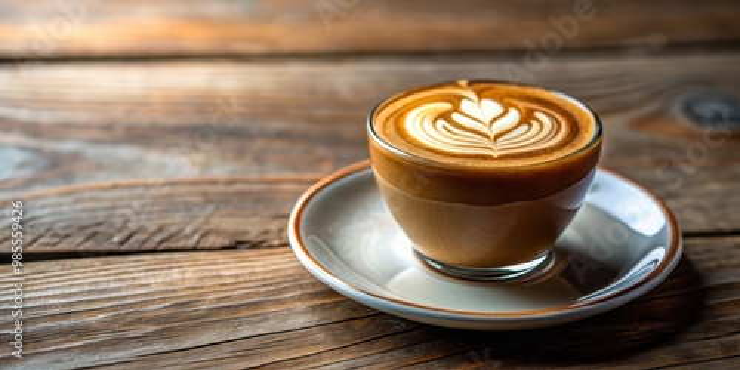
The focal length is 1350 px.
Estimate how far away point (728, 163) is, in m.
0.654
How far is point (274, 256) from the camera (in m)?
0.554
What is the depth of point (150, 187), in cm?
61.8
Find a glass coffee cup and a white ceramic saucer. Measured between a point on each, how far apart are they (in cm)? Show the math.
Glass coffee cup: pixel (483, 172), depth ≈ 49.4 cm
White ceramic saucer: pixel (540, 298), depth ≈ 51.1 cm
Gap in the image plane ≈ 5.3 cm
Depth gap = 51.1 - 49.4 = 1.7 cm
Straight-line distance = √(gap in the image plane² + depth gap²) = √(5.3² + 1.7²) = 5.6 cm
